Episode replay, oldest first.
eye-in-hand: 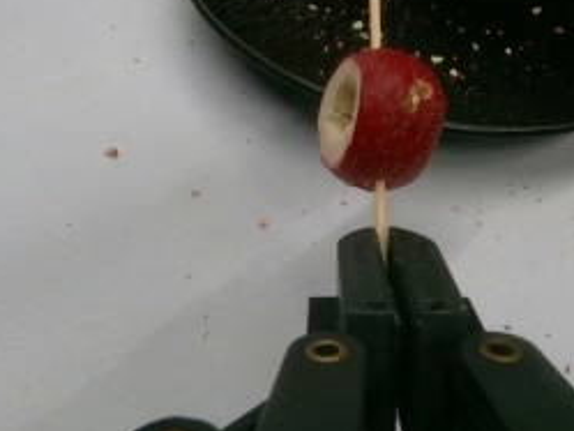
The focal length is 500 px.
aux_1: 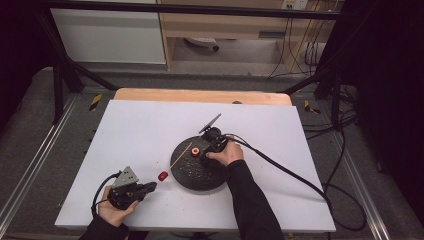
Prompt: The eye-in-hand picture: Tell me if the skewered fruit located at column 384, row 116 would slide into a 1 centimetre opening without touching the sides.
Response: No

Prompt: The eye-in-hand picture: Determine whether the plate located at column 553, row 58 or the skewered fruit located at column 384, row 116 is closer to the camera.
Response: The skewered fruit

